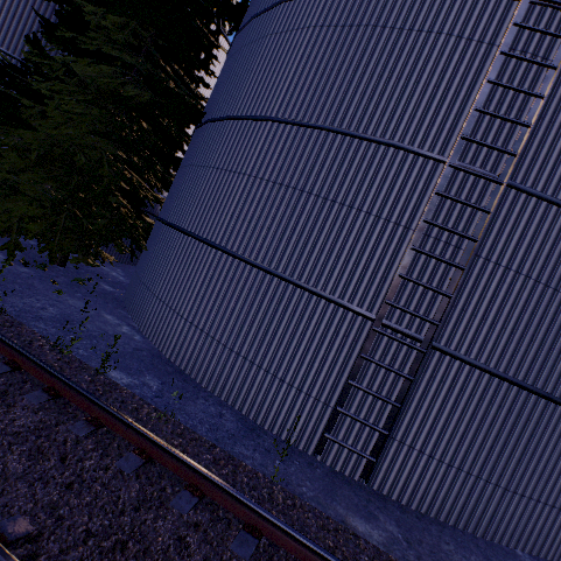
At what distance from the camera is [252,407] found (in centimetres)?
731

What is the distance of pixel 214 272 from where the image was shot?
8344 mm

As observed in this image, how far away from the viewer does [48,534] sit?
3051mm

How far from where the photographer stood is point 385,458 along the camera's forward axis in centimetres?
664

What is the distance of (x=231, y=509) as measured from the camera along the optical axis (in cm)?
420

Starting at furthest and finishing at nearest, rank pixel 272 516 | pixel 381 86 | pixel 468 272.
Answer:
pixel 381 86 → pixel 468 272 → pixel 272 516

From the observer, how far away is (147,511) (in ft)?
12.3

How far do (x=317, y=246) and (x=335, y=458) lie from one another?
395cm

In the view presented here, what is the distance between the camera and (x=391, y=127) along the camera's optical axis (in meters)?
7.03

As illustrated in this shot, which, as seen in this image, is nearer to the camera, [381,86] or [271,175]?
[381,86]

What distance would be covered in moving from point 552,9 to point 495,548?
30.8 feet

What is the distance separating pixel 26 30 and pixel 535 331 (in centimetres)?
1789

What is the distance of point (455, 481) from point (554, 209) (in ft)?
16.5

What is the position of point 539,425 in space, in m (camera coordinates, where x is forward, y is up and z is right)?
(6.56, -2.56, 4.57)

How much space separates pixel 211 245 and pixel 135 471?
523 cm

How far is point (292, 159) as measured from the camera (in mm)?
7851

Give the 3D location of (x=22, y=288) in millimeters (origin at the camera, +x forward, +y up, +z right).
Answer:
(8861, -193, -6106)

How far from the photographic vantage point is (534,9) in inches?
257

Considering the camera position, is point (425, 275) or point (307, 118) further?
point (307, 118)

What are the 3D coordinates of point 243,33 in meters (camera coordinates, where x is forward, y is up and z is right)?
(10.93, 7.20, -1.09)

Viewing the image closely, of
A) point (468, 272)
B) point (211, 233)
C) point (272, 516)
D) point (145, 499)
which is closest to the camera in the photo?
point (145, 499)

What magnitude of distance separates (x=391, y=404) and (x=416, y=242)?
2800 mm

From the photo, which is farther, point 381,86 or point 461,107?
point 381,86
